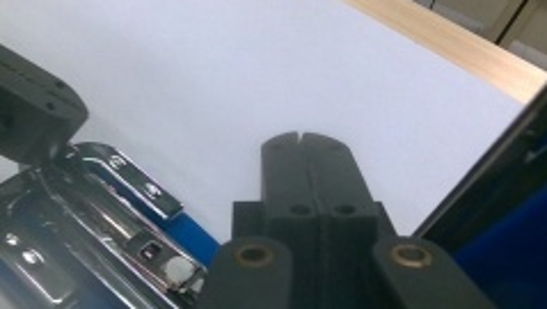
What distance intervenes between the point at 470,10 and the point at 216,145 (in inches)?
52.02

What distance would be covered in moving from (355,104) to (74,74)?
0.139 m

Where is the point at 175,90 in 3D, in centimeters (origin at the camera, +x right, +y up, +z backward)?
(-4.6, 3.0, -23.2)

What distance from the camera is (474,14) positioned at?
4.426 ft

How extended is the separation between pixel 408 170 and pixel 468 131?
55mm

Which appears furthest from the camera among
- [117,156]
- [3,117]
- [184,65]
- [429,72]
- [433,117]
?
[429,72]

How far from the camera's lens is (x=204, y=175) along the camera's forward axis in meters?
0.202

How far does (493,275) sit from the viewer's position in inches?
3.00

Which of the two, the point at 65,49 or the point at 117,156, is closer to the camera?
the point at 117,156

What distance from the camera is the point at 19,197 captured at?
0.503ft

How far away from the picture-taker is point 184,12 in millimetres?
279

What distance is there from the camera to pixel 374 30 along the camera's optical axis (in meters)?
0.314

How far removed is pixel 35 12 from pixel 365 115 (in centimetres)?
17.6

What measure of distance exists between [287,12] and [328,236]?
251 millimetres

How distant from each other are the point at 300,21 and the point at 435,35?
0.131m

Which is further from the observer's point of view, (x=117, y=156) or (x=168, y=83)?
(x=168, y=83)

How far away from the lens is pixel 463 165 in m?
0.247

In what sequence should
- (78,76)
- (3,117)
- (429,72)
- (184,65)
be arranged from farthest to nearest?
(429,72), (184,65), (78,76), (3,117)

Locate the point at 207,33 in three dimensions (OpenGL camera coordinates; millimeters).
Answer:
(-37, 67, -271)

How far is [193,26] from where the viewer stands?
0.272 m

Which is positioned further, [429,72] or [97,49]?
[429,72]

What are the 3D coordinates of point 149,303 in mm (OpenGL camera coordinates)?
(-34, -41, -135)

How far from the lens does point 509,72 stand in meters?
0.366
